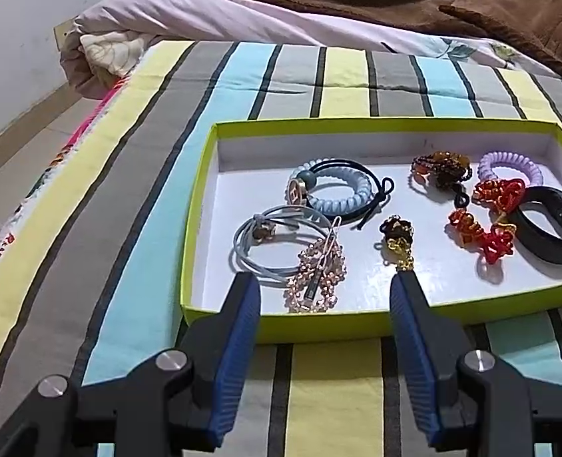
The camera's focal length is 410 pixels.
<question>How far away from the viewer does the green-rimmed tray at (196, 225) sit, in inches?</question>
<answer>8.9 inches</answer>
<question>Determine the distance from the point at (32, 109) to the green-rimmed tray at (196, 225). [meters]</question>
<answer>1.312 meters</answer>
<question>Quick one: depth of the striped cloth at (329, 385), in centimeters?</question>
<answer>18.5 centimeters</answer>
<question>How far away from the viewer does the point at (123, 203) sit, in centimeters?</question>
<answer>27.0 centimeters</answer>
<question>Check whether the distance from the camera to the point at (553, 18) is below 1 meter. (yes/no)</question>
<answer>Yes</answer>
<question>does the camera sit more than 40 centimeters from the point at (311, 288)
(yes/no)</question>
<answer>No</answer>
